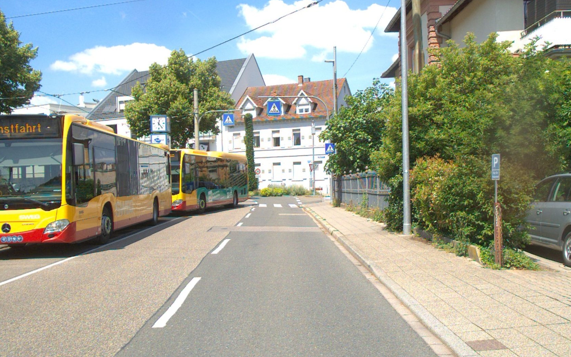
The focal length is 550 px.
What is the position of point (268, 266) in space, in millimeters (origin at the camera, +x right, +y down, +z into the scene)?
(-304, 1536, 10033)

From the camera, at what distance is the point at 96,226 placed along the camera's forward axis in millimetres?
13239

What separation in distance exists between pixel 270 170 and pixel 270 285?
186 ft

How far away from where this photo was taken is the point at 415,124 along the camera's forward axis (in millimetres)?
14163

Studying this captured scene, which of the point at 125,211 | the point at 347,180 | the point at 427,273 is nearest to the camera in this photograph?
the point at 427,273

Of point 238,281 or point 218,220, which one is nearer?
point 238,281

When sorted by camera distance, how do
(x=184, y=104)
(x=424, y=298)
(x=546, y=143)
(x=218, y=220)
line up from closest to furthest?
1. (x=424, y=298)
2. (x=546, y=143)
3. (x=218, y=220)
4. (x=184, y=104)

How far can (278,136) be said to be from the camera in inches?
2548

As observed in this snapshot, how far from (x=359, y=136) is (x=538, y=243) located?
15.5 meters

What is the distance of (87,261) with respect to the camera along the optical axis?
11140 millimetres

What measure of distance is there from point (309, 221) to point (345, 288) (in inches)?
535

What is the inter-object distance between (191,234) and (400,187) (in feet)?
20.8

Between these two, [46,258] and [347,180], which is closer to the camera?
[46,258]

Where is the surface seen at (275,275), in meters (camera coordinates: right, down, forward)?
(-0.16, 1.54, 9.20)

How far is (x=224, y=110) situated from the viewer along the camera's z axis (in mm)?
43751

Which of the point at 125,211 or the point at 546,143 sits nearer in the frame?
the point at 546,143

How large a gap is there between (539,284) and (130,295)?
18.3ft

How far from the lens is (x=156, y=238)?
15508 mm

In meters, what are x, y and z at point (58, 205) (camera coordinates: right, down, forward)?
(-4.78, 0.54, 11.63)

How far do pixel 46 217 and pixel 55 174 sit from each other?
1980 millimetres

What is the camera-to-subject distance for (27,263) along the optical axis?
11117 millimetres

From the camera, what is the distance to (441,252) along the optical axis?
34.2 feet

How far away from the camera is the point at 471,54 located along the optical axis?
13.6 meters
